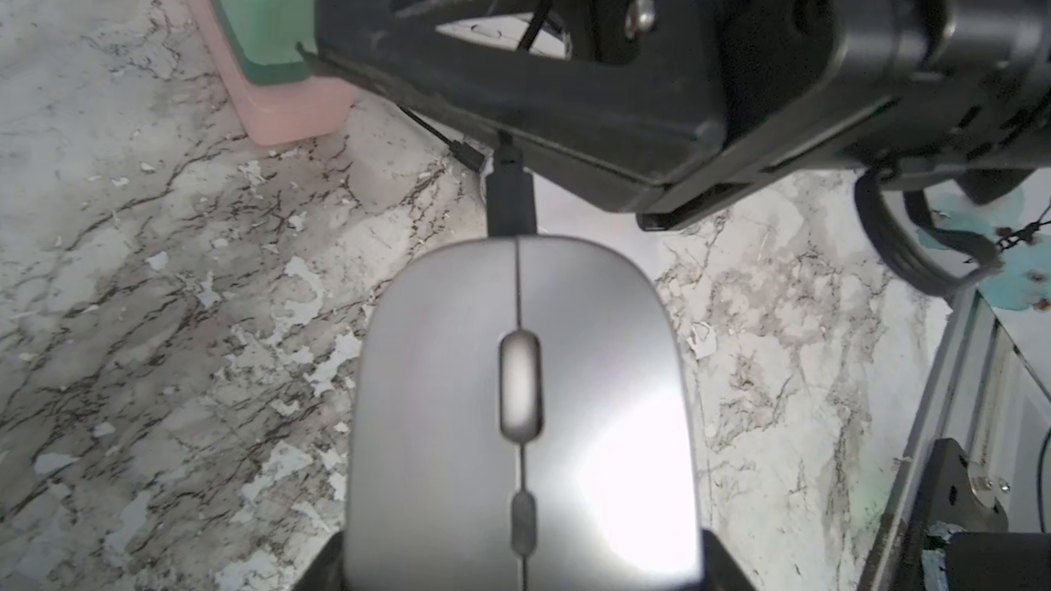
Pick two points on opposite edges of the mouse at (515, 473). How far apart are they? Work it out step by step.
Physical size: about 5.0 cm
Edge pixels: (349, 473), (693, 473)
Apparent size = 693 - 349 = 344 px
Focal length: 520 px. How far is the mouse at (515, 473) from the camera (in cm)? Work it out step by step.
Distance from the camera = focal length * physical size / apparent size = 520 * 5.0 / 344 = 7.6 cm
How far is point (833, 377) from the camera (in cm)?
35.4
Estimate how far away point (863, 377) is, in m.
0.372
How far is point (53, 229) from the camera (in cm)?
17.4
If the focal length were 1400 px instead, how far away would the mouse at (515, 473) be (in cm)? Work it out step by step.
Distance from the camera = focal length * physical size / apparent size = 1400 * 5.0 / 344 = 20.3 cm
